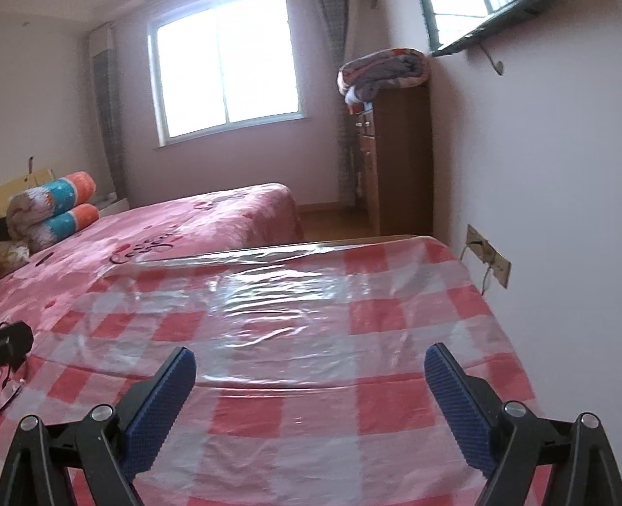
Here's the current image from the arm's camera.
Question: Which is nearer to the camera, would you say: the spot at pixel (484,209) or the spot at pixel (92,143)?
(a) the spot at pixel (484,209) (b) the spot at pixel (92,143)
Answer: (a) the spot at pixel (484,209)

Question: How much more distant than the spot at pixel (202,388) is the spot at pixel (318,195)?
(a) 1.21 meters (b) 0.85 meters (c) 1.71 meters (d) 2.43 meters
Answer: (d) 2.43 meters

Question: I'd like to know the distance between the spot at pixel (318,195) and the spot at pixel (419,104).
(a) 1.46 meters (b) 2.73 meters
Answer: (a) 1.46 meters

Question: Say which is more distant from the camera: the spot at pixel (419,104) or the spot at pixel (289,466).
(a) the spot at pixel (419,104) (b) the spot at pixel (289,466)
Answer: (a) the spot at pixel (419,104)

Question: Check: the spot at pixel (425,427) nearer than 0.1 meters to camera?
(a) No (b) Yes
Answer: (a) No

Question: How far are the spot at pixel (92,143) and the spot at pixel (202,388) from each other?
(a) 3.31 meters (b) 1.93 meters
Answer: (a) 3.31 meters

